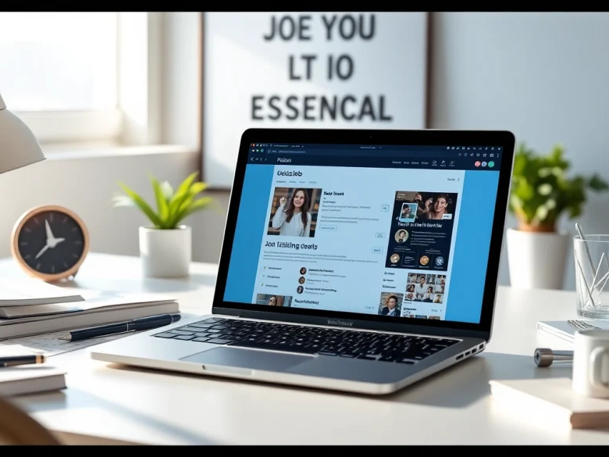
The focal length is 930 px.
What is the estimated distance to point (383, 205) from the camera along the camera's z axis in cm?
126

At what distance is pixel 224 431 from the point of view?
854 millimetres

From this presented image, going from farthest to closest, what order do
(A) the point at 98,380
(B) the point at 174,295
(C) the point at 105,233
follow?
(C) the point at 105,233 → (B) the point at 174,295 → (A) the point at 98,380

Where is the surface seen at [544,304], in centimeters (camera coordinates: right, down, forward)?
(41, 13, 161)

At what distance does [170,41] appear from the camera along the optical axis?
374 cm

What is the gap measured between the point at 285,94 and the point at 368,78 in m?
0.34

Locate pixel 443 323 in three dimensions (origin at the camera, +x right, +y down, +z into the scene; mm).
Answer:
(175, 119, 1175)

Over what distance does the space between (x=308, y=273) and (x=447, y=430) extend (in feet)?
1.44

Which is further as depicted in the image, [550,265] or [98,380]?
[550,265]

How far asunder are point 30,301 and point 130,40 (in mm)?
2458

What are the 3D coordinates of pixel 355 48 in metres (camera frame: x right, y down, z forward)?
(0.20, -0.71, 3.64)

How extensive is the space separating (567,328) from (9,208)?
1714 mm

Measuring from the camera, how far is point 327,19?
366 cm

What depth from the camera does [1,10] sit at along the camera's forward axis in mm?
2885

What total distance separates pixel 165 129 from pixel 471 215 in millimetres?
2700

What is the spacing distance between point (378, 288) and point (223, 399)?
13.1 inches

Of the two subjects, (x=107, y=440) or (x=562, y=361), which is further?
(x=562, y=361)

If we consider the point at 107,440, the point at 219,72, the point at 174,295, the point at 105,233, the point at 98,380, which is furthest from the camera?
the point at 219,72

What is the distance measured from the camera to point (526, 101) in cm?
357

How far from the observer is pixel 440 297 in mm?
1188

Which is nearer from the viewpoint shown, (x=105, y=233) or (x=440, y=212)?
(x=440, y=212)

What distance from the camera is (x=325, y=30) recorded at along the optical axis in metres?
3.66

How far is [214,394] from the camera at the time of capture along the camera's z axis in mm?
983
